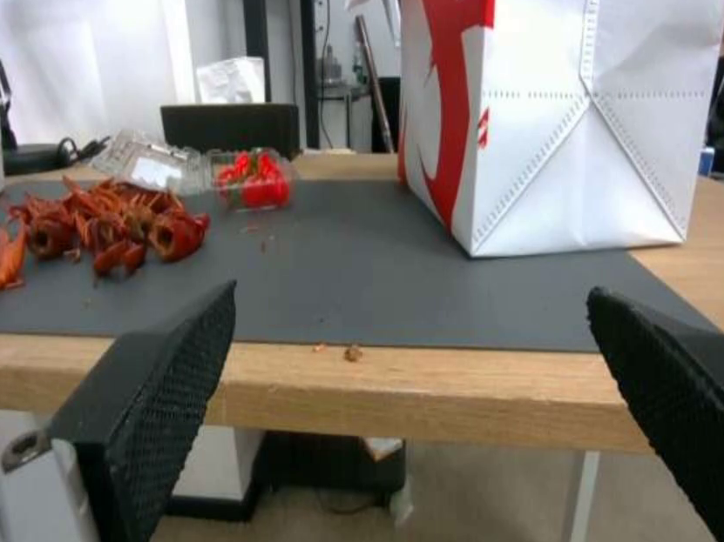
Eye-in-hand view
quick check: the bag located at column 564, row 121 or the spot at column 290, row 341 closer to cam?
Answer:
The spot at column 290, row 341
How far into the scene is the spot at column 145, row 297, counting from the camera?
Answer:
About 30.4 centimeters
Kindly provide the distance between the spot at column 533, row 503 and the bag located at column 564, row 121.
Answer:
About 110.1 centimeters
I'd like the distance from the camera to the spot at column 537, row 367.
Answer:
About 21.4 centimeters
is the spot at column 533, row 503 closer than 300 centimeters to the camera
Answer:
Yes
